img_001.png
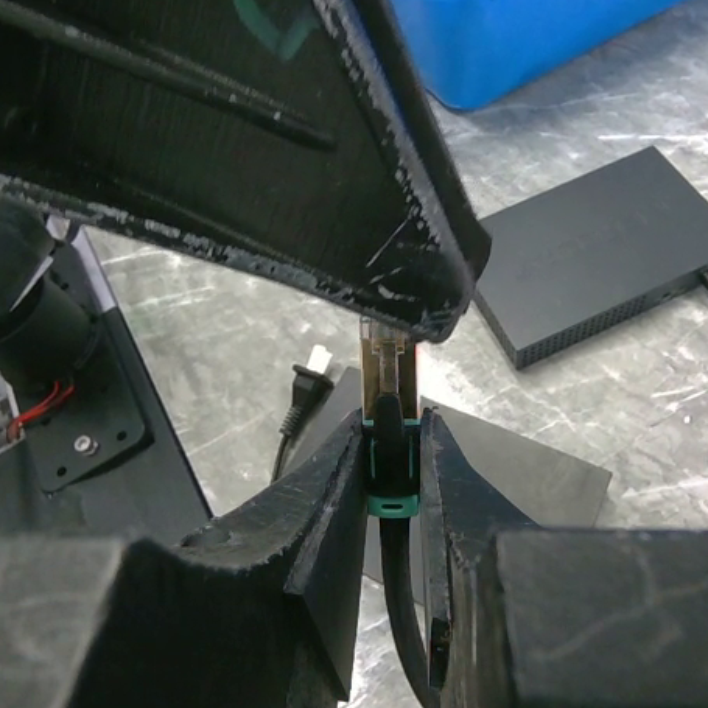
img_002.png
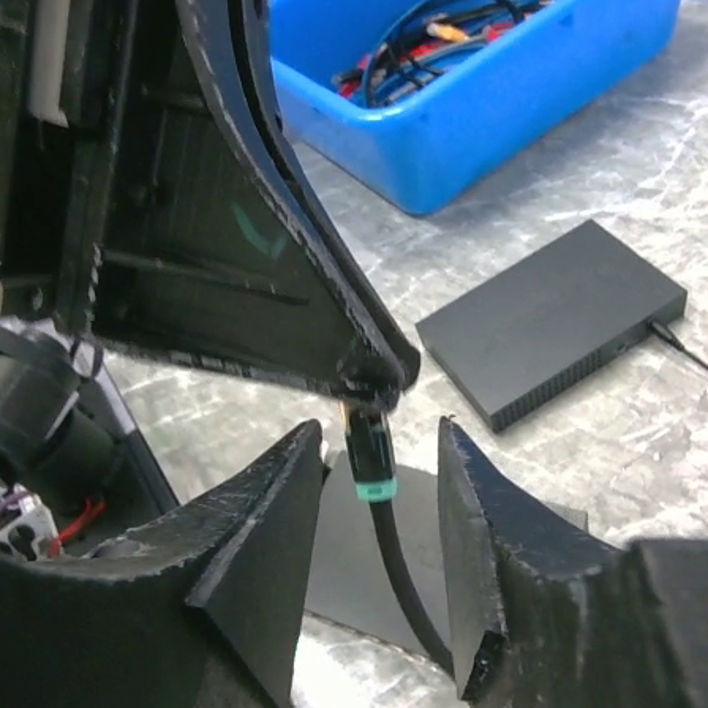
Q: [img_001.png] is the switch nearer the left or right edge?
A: right
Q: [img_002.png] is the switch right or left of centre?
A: right
